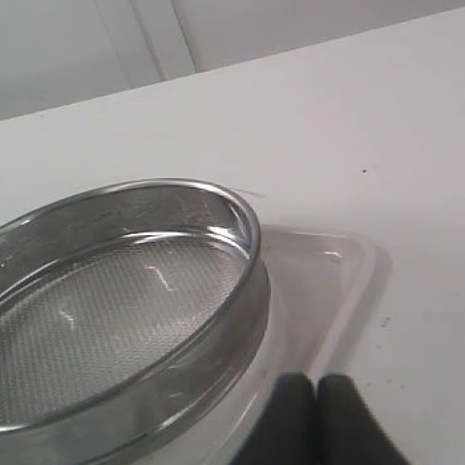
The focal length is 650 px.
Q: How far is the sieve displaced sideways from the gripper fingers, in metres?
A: left by 0.132m
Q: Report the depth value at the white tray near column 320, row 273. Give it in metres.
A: around 0.409m
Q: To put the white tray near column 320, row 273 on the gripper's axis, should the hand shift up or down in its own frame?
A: down
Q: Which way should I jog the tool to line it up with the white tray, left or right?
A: right
